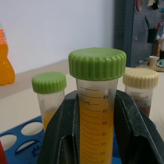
The distance between the lens and the green cap at column 97, row 64 is 6.7 centimetres.
The depth of the surface at column 112, row 30 is 106.2 centimetres.
Of the surface at column 137, row 95 and the surface at column 102, row 117, the one in front from the camera's view is the surface at column 102, row 117.
